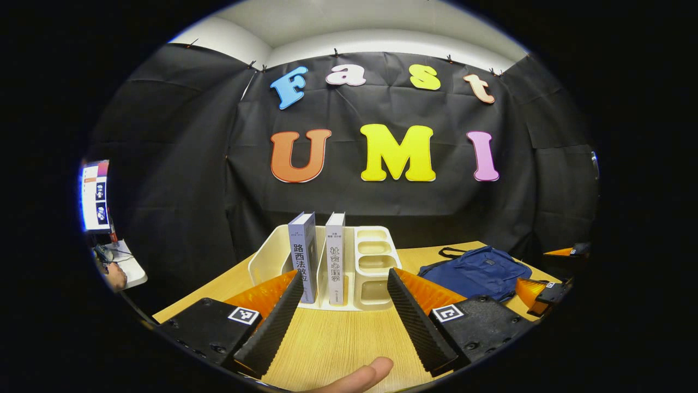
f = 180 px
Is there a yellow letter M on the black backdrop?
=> Yes, there is.
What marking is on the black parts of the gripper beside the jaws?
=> Black and white square markers
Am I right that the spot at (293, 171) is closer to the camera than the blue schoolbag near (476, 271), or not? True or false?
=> false
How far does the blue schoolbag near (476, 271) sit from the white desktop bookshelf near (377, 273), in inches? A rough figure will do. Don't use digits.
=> twelve inches
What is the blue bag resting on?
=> The blue bag is resting on the wooden table.
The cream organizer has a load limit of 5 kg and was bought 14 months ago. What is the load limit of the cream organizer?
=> 5 kg
